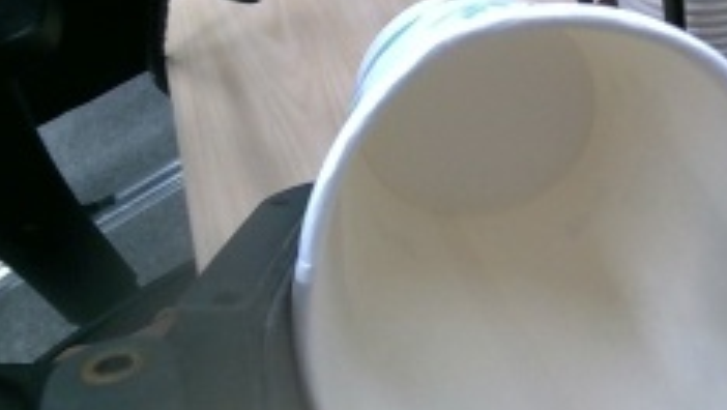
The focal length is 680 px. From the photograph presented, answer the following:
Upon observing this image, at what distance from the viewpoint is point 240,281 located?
7.7 centimetres

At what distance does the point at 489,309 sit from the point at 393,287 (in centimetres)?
2.0

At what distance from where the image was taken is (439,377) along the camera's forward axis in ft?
0.33

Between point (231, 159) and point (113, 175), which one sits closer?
point (231, 159)

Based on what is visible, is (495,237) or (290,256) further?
(495,237)

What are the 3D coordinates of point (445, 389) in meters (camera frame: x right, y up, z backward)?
(0.012, -0.027, -0.098)

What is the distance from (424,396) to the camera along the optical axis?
96mm

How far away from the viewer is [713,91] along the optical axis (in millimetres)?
75

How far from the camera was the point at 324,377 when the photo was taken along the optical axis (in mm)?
82

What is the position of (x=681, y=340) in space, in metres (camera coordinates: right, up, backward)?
(0.046, -0.020, -0.092)

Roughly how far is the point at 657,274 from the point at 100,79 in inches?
66.73

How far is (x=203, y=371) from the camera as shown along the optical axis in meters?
0.07

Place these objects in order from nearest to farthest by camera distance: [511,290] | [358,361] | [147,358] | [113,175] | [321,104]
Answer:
[147,358] → [358,361] → [511,290] → [321,104] → [113,175]

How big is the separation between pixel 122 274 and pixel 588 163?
1.679ft

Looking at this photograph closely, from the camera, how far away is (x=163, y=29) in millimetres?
447

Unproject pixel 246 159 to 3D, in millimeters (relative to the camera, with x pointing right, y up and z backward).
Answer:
(-55, 22, -342)

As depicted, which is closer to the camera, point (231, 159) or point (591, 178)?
point (591, 178)

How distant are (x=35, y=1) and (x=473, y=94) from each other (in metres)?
0.39

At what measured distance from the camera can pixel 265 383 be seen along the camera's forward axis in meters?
0.07

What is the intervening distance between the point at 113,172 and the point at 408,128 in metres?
1.54

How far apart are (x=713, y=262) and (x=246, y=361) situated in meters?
0.06

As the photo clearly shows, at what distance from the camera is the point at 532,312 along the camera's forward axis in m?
0.12

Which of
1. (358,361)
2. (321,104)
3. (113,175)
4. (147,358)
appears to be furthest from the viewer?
(113,175)
